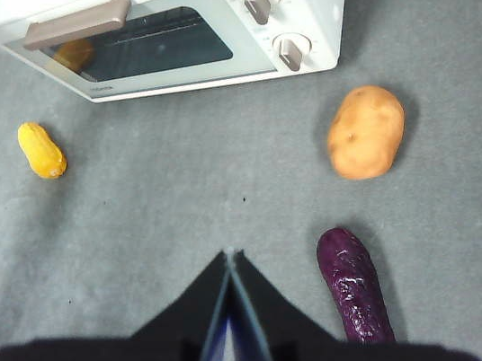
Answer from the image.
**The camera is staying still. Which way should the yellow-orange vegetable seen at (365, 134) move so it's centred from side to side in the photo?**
left

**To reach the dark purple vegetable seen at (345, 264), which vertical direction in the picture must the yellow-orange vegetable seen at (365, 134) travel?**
down

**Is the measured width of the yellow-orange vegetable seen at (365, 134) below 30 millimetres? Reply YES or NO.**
NO

